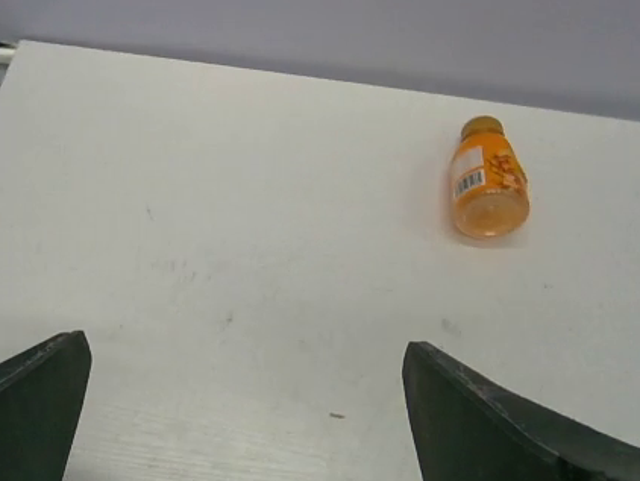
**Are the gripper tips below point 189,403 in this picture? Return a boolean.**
false

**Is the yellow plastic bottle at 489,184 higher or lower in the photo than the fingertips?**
higher

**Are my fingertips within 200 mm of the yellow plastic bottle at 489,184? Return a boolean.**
false

